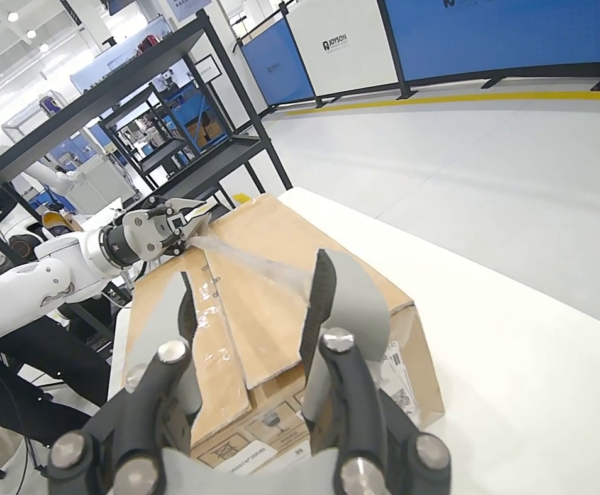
pixel (434, 419) z distance from camera - 0.275 metres
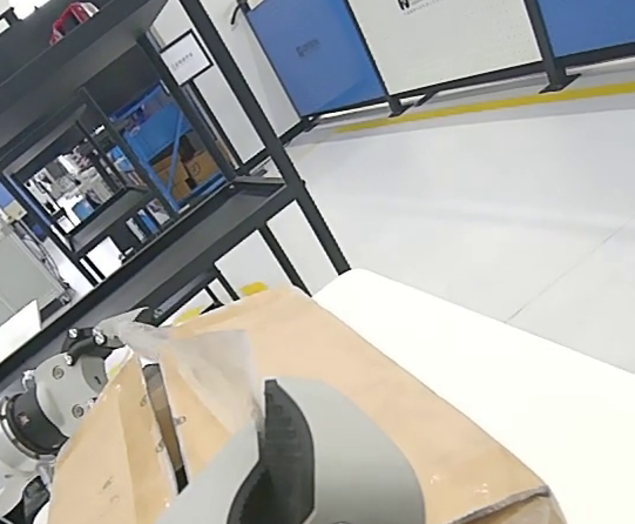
pixel (452, 261) z distance from camera - 1.907 metres
